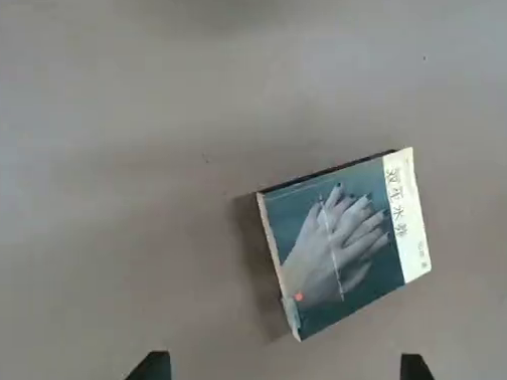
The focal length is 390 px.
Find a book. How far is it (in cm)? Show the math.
Pixel: (345, 227)
Endpoints: (330, 169), (371, 302)
Size in the image = √((371 − 330)² + (302 − 169)²) = 139 px
Physical size ≈ 16.5 cm
Distance from the camera = focal length × physical size ÷ size in the image = 390 × 16.5 ÷ 139 = 46.3 cm
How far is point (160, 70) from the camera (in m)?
0.34
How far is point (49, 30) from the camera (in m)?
0.30
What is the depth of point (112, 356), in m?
0.36
